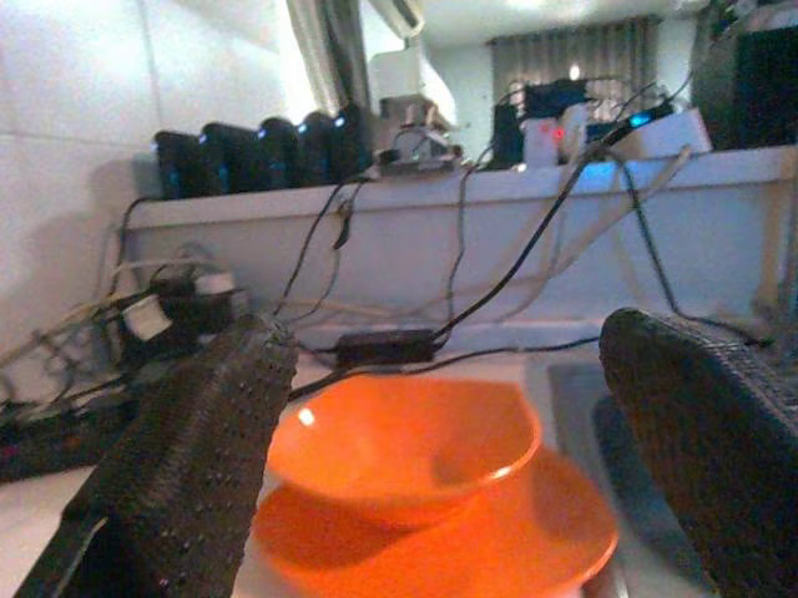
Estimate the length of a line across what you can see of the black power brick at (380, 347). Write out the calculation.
Physical span ≈ 13.4 cm
Opposite edges: (334, 351), (434, 344)
Span in the image = √((434 − 334)² + (351 − 344)²) = 100 px
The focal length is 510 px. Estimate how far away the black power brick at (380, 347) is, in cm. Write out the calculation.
Depth = focal length × physical span / span in the image = 510 × 13.4 / 100 = 68.3 cm
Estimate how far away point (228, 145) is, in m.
0.779
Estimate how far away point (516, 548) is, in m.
0.309
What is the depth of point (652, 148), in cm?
56.5
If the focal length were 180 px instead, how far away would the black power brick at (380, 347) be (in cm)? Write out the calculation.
Depth = focal length × physical span / span in the image = 180 × 13.4 / 100 = 24.1 cm
